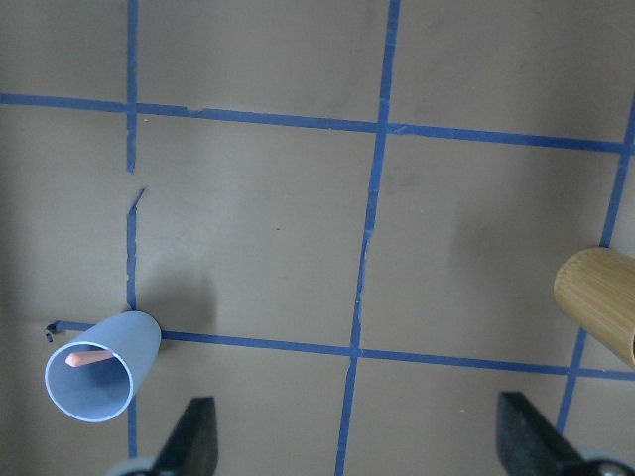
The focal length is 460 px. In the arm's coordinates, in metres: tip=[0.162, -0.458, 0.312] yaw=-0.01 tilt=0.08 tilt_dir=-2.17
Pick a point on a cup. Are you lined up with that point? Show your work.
Cup: at (98, 373)
Where the gripper would land: (345, 245)
Gap right in the image: about -0.248 m
Gap up in the image: about -0.119 m
Image right, in the arm's axes = (cos(yaw), sin(yaw)) = (cos(-0.01), sin(-0.01)) = (1.000, -0.010)
Image up, in the arm's axes = (-sin(yaw), cos(yaw)) = (0.010, 1.000)
Move = gap right * image right + gap up * image up = -0.248 * (1.000, -0.010) + (-0.119) * (0.010, 1.000) = (-0.249, -0.117) m
Goal = tip + move = (0.162, -0.458) + (-0.249, -0.117) = (-0.087, -0.575) m
Distance to move = sqrt((-0.249)^2 + (-0.117)^2) = 0.275 m
Lined up (within 0.02 m)? 0.275 >= 0.02, so no
